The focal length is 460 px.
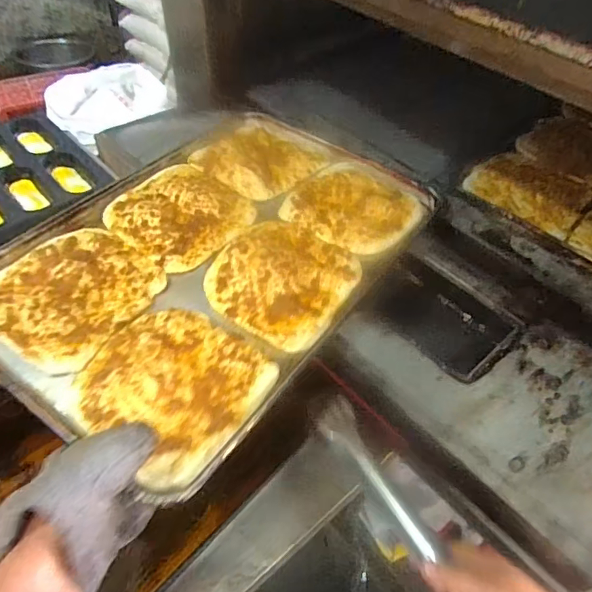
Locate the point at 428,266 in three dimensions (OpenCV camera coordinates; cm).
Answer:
(18.8, -4.0, 65.3)

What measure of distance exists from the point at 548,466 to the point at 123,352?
0.463 meters

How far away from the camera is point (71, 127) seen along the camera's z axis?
127.0cm

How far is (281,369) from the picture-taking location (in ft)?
1.697

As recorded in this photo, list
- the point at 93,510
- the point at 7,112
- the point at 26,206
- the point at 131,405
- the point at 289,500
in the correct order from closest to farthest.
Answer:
the point at 93,510, the point at 131,405, the point at 289,500, the point at 26,206, the point at 7,112

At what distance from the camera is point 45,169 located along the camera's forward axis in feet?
3.517

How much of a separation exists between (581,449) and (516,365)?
112 mm

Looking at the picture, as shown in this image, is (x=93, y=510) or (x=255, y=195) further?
(x=255, y=195)

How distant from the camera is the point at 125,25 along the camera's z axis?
237.4cm

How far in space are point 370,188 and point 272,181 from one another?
0.157 meters

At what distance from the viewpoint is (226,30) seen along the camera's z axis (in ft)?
2.936

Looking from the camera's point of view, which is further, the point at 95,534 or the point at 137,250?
the point at 137,250

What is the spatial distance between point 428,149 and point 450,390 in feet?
1.647

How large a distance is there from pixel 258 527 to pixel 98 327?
0.340 metres

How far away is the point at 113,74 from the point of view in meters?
1.562

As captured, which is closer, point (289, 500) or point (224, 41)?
point (289, 500)

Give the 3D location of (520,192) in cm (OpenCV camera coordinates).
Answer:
(35.9, -16.4, 74.6)

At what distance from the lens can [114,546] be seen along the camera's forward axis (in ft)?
1.290

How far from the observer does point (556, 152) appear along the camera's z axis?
831mm

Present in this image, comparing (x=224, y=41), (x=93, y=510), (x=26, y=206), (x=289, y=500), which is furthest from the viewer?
(x=26, y=206)

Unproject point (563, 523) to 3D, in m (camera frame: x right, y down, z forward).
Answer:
(0.257, 0.218, 0.429)

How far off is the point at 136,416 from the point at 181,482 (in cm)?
8.1

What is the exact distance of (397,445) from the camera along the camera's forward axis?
0.510m
